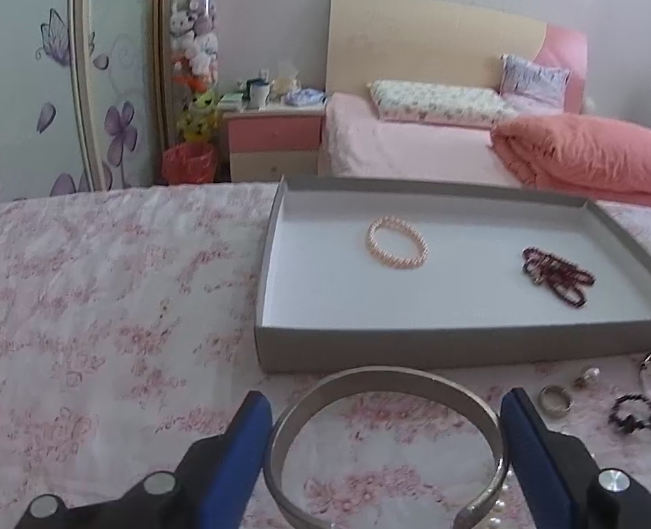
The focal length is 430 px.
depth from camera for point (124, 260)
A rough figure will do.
Around 13 in
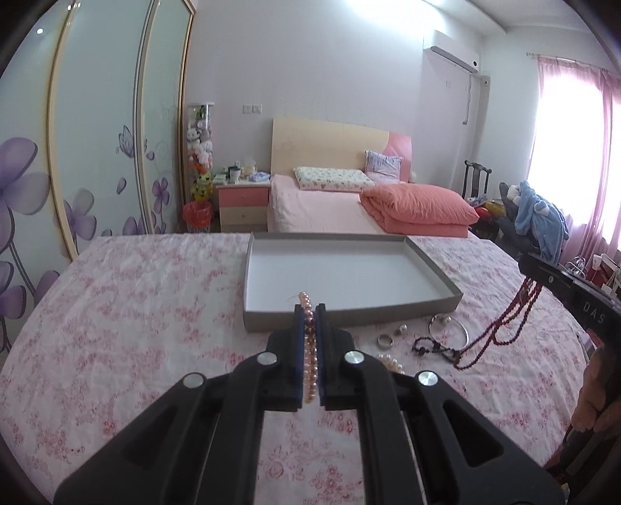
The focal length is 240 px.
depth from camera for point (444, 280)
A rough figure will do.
Around 14 in
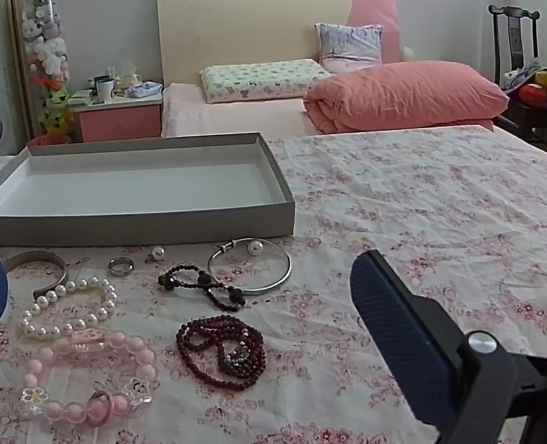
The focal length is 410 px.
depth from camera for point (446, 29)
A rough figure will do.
Around 100 in
